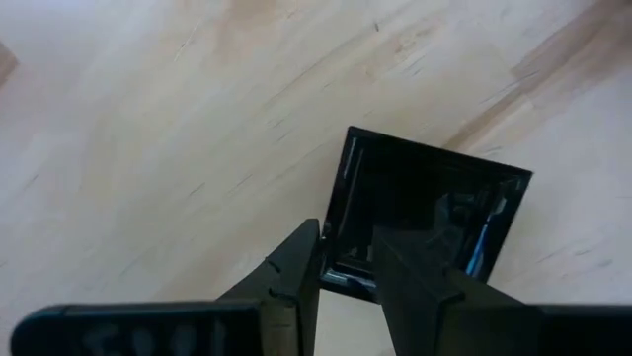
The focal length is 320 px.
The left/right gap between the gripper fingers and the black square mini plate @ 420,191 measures 2.5 cm right.
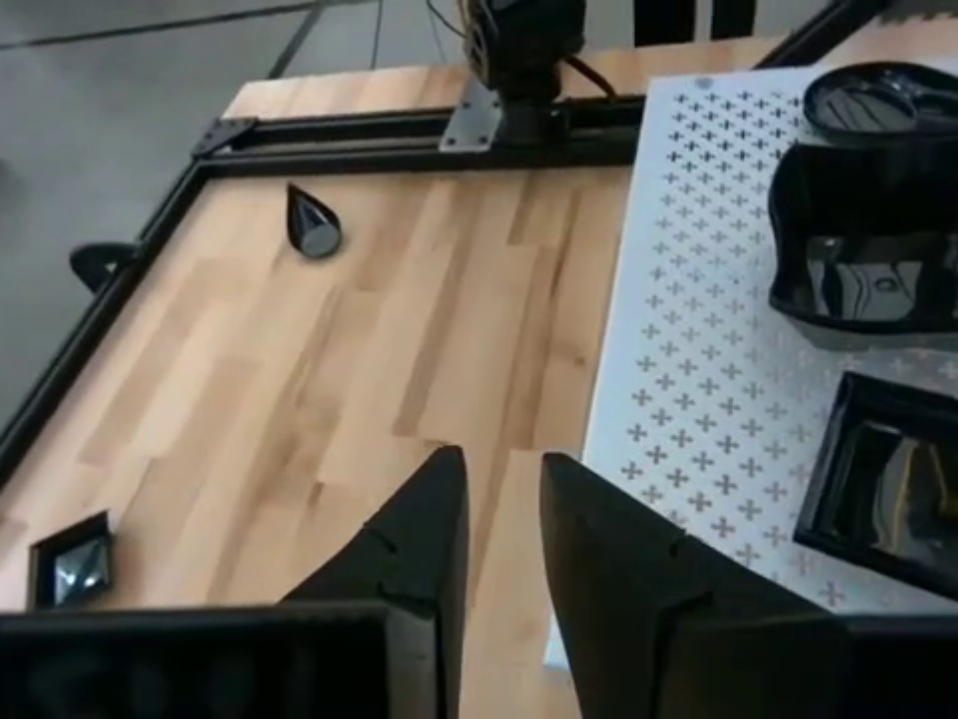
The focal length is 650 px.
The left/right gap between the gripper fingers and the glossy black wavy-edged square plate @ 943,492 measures 14.0 cm right.
